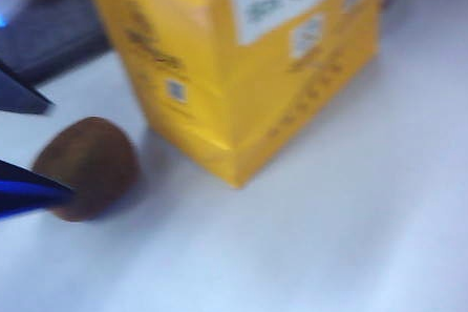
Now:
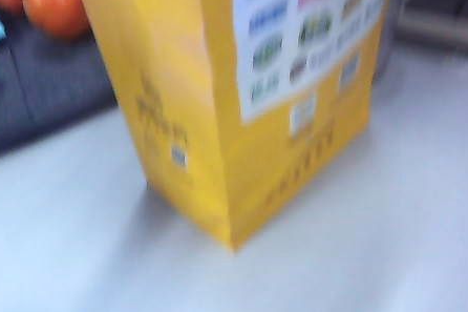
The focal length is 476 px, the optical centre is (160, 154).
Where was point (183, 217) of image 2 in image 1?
[185, 156]
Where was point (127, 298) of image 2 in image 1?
[130, 241]
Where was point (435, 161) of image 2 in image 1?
[446, 87]
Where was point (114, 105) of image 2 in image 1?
[109, 49]
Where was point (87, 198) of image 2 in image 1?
hidden
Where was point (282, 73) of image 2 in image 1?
out of view
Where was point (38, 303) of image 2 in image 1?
[40, 250]
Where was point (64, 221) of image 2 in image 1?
hidden
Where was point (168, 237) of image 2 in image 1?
[169, 179]
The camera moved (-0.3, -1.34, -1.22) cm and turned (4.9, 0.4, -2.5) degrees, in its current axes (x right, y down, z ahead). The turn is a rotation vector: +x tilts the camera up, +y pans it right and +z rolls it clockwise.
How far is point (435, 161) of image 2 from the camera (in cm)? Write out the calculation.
Match in image 1: (446, 87)
Lens distortion: small
With the camera's turn undone = (446, 87) rotated by (-4.9, -0.4, 2.5) degrees = (441, 141)
Disparity in y = 141 - 161 = -20 px
Pixels from centre = 141 - 154 = -13 px
Depth = (focal length * move down - pixels from centre * move ahead) / disparity = (476 * (-1.34) - (-13) * (-1.22)) / (-20) = (-637.84 - 15.86) / (-20) = -653.7 / (-20) = 32.7 cm
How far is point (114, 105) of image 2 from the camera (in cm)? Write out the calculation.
Match in image 1: (109, 49)
Lens distortion: small
With the camera's turn undone = (109, 49) rotated by (-4.9, -0.4, 2.5) degrees = (110, 89)
Disparity in y = 89 - 105 = -16 px
Pixels from centre = 89 - 154 = -65 px
Depth = (focal length * move down - pixels from centre * move ahead) / disparity = (476 * (-1.34) - (-65) * (-1.22)) / (-16) = (-637.84 - 79.3) / (-16) = -717.14 / (-16) = 44.8 cm
